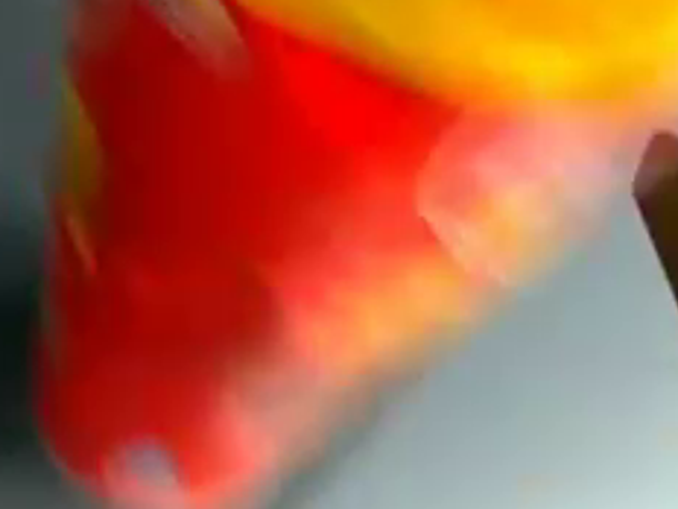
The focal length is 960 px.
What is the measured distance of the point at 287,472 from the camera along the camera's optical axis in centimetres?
21.6

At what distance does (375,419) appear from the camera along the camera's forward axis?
229mm

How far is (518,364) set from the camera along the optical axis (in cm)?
24.7

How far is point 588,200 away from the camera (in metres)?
0.277

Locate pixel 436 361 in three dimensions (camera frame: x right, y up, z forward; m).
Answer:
(0.022, -0.026, 0.240)

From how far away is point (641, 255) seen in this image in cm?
27.5

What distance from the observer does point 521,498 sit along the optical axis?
0.233 metres

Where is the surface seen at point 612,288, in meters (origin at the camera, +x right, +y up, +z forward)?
(0.069, -0.009, 0.267)

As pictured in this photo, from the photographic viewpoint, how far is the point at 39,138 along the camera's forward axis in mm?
228

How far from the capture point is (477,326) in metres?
0.248

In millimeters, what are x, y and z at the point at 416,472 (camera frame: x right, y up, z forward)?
(16, -49, 227)

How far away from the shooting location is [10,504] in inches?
7.63
